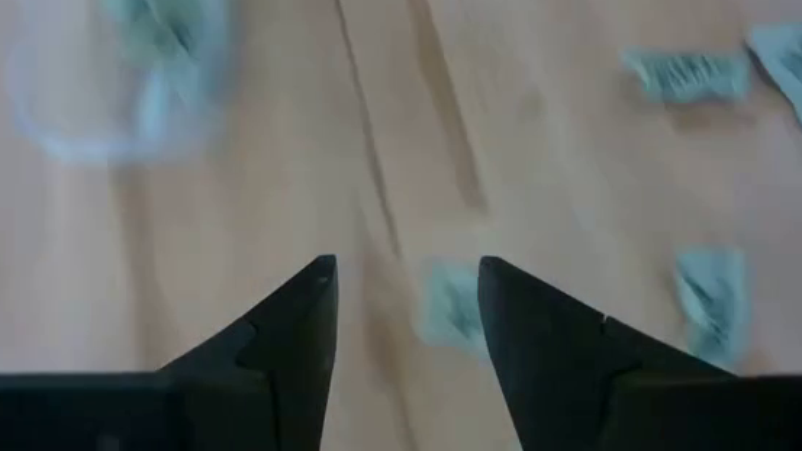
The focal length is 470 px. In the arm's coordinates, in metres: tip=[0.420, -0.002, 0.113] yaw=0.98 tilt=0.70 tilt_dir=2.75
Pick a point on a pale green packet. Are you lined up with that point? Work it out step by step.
Pale green packet: pixel (683, 76)
Spot straight below the gripper: (430, 313)
Gap right in the picture ≈ 0.115 m
Gap up in the picture ≈ 0.096 m
Picture right, in the arm's axes = (cos(yaw), sin(yaw)) = (cos(0.98), sin(0.98)) = (0.557, 0.830)
Picture up, in the arm's axes = (-sin(yaw), cos(yaw)) = (-0.830, 0.557)
Move = gap right · picture right + gap up · picture up = 0.115 · (0.557, 0.830) + 0.096 · (-0.830, 0.557) = (-0.016, 0.149) m
Target = tip + move = (0.420, -0.002) + (-0.016, 0.149) = (0.404, 0.147) m
Distance to move = √((-0.016)² + 0.149²) = 0.150 m
Lined up (within 0.02 m)? 0.150 ≥ 0.02, so no
